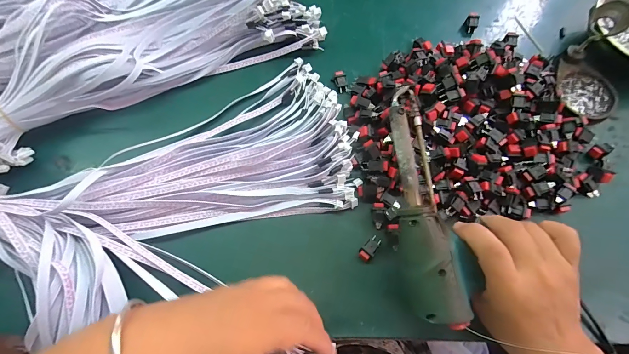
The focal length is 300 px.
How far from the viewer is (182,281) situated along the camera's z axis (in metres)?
0.28

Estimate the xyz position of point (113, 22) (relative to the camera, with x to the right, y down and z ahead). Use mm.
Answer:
(-241, -185, 358)

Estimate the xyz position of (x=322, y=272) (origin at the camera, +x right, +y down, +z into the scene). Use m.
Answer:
(0.008, 0.092, 0.288)

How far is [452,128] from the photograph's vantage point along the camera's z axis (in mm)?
310

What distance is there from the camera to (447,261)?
0.721ft

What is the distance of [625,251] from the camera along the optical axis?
0.30 meters

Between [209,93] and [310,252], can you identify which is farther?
[209,93]

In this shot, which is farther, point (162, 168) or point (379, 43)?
point (379, 43)

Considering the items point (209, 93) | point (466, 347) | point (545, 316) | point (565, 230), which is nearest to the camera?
point (545, 316)

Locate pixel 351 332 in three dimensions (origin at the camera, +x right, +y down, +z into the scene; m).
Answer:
(0.033, 0.141, 0.271)

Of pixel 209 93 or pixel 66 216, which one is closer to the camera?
pixel 66 216

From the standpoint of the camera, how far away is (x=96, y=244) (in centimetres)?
26.0

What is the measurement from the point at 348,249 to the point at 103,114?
0.32 m

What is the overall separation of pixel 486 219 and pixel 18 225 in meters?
0.41

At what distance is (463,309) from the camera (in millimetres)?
222

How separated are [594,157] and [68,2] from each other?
0.59m

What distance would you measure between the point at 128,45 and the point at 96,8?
0.07 metres

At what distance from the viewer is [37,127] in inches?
13.38

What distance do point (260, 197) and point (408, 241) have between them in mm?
148

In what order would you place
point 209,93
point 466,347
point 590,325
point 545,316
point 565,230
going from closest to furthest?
point 545,316 < point 565,230 < point 590,325 < point 209,93 < point 466,347

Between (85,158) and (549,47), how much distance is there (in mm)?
569

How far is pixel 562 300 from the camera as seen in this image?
21.9 centimetres

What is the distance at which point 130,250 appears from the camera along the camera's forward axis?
279 mm
